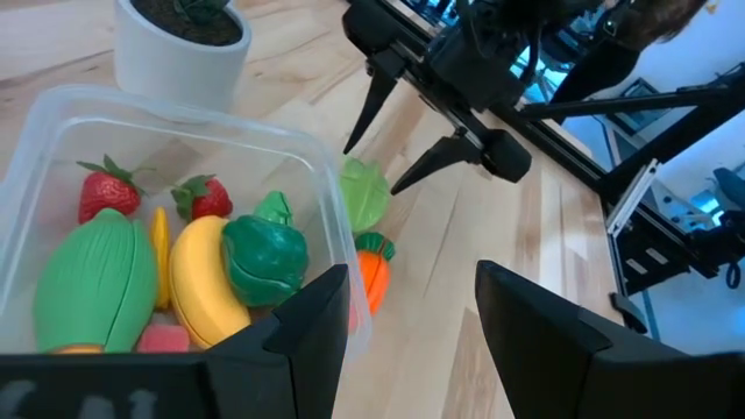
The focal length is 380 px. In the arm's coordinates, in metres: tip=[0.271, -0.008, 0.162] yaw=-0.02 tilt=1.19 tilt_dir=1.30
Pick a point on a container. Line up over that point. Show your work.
Container: at (338, 197)
Going straight down, the gripper lands: below the picture
Error right in the picture ~ 0.013 m
Error up in the picture ~ 0.126 m
Picture right, in the arm's axes = (cos(yaw), sin(yaw)) = (cos(-0.02), sin(-0.02)) = (1.000, -0.020)
Picture up, in the arm's axes = (-sin(yaw), cos(yaw)) = (0.020, 1.000)
Move = error right * picture right + error up * picture up = 0.013 * (1.000, -0.020) + 0.126 * (0.020, 1.000) = (0.016, 0.126) m
Goal = tip + move = (0.271, -0.008) + (0.016, 0.126) = (0.287, 0.118) m
Distance to move = sqrt(0.016**2 + 0.126**2) = 0.127 m
Lined up to begin with (within 0.02 m)? 0.127 >= 0.02, so no
